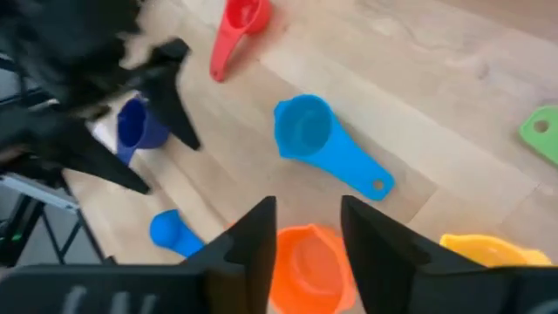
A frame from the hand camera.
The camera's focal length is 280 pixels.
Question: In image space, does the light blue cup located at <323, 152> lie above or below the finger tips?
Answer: Above

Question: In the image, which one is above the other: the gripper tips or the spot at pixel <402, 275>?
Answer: The gripper tips

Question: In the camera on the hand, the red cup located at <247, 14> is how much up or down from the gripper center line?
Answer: Up 10.2 centimeters

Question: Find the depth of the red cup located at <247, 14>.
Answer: 35.8 centimeters

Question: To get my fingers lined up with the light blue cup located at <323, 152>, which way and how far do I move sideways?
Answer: Right 3.0 centimeters

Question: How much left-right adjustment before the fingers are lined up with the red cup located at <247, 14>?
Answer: Left 5.3 centimeters

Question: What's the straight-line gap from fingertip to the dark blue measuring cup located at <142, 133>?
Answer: 35.9 centimeters

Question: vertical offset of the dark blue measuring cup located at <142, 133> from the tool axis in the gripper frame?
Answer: Down 5.1 centimeters

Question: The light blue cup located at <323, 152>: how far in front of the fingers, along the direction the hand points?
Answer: 15.9 centimeters

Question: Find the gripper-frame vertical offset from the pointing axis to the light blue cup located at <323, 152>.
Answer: Down 3.3 centimeters

